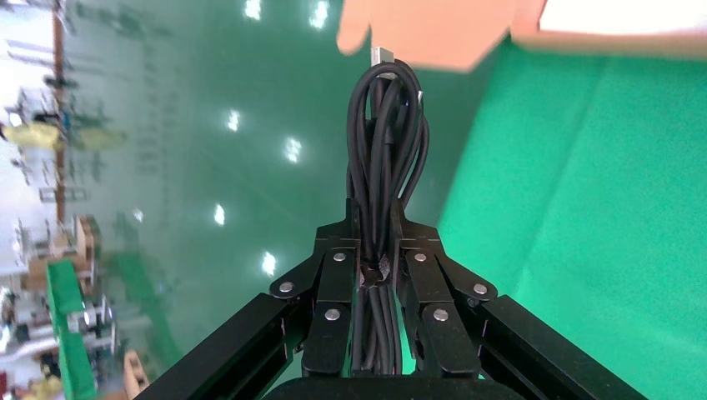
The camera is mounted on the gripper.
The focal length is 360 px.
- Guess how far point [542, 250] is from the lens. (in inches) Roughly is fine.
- Looks like 14 in.
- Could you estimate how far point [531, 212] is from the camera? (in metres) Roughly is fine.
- It's about 0.38 m away.
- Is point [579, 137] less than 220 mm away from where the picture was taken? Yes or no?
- no
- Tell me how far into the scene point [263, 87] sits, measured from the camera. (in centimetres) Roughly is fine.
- Maybe 70 cm.
